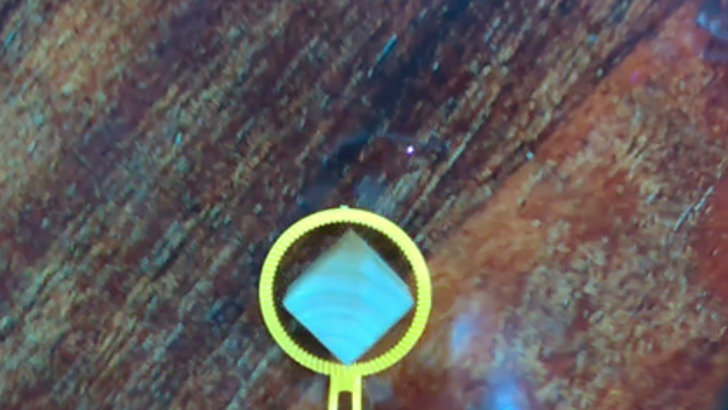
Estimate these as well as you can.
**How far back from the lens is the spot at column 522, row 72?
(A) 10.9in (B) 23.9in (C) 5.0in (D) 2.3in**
A

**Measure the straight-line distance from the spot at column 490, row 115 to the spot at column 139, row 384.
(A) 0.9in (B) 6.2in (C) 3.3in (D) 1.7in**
B

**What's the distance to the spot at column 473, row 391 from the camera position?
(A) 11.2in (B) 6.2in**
A

